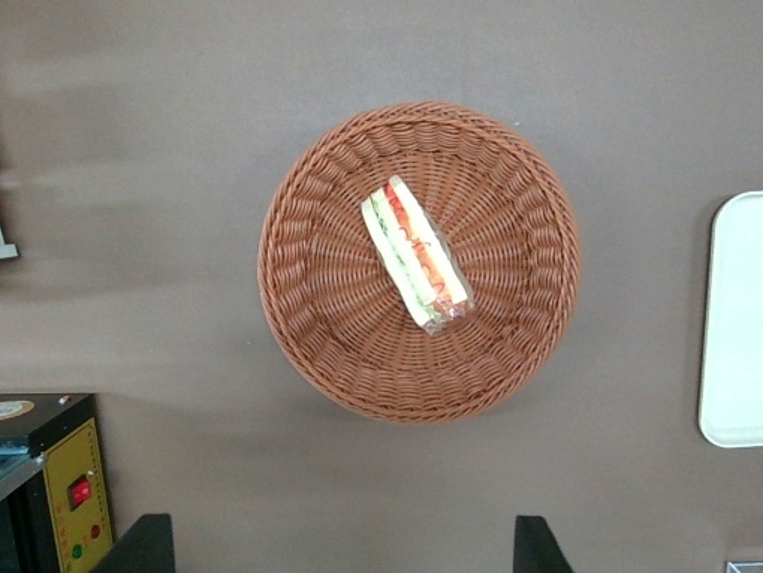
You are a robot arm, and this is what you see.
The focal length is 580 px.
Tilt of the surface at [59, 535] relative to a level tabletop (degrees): 88
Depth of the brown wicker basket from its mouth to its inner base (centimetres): 5
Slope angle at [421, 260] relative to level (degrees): 39
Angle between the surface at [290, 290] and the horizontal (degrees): 57
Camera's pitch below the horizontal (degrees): 82
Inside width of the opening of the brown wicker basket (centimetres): 27
